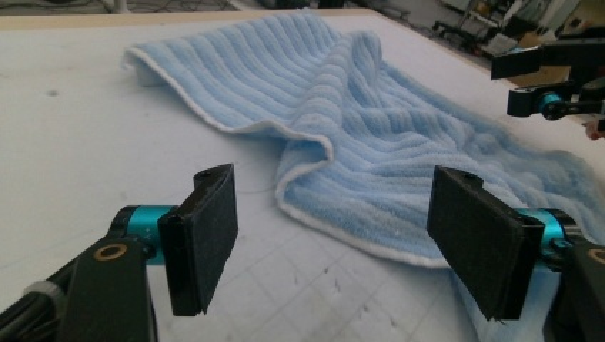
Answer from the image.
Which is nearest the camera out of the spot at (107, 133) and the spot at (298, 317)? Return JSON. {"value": "spot at (298, 317)"}
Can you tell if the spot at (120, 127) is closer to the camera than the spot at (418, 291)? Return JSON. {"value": false}
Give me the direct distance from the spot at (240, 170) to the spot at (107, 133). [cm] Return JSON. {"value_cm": 8.3}
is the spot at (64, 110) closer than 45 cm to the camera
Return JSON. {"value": true}
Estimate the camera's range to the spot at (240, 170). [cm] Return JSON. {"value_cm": 19.2}
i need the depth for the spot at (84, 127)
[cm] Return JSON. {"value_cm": 18.4}
